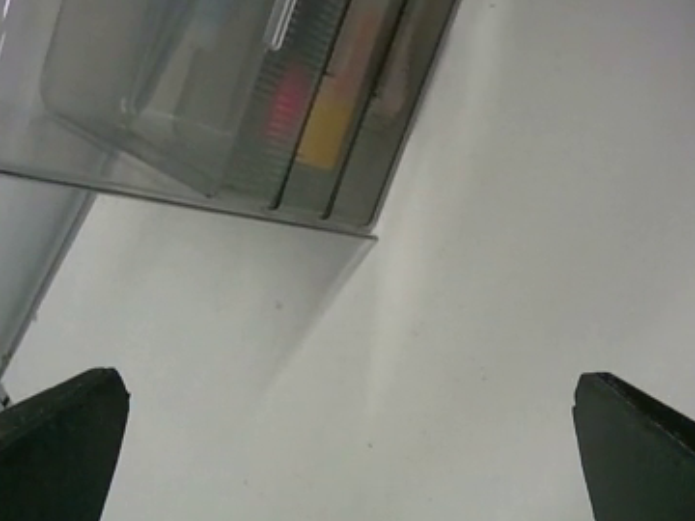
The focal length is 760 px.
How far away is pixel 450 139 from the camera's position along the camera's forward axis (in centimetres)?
50.8

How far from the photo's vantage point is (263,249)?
59.7cm

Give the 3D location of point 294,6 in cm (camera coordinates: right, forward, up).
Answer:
(-2.7, 39.2, 12.9)

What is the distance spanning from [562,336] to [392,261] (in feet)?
0.436

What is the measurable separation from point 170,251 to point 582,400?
55.0cm

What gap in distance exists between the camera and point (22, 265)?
79.7 cm

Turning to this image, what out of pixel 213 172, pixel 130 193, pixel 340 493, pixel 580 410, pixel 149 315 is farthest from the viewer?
pixel 149 315

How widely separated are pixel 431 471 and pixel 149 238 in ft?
1.095

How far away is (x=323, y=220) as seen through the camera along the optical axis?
1.613ft

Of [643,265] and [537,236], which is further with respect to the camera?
[537,236]

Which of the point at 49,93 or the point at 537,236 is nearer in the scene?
the point at 49,93

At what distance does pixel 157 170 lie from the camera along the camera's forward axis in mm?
376

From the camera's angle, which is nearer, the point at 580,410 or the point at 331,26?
the point at 580,410

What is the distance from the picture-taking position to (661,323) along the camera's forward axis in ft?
1.368

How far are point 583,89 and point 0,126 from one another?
1.058ft

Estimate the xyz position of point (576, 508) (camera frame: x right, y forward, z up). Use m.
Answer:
(0.136, 0.435, -0.147)

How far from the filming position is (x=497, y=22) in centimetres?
49.6

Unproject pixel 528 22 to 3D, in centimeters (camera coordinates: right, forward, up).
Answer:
(11.5, 48.3, 15.2)

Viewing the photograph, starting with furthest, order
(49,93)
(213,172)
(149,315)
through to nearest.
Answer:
(149,315) > (213,172) > (49,93)

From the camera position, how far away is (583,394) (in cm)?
14.4

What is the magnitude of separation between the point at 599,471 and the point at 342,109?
1.182 ft

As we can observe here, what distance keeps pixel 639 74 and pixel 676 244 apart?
4.04 inches

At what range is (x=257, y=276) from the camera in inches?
23.56
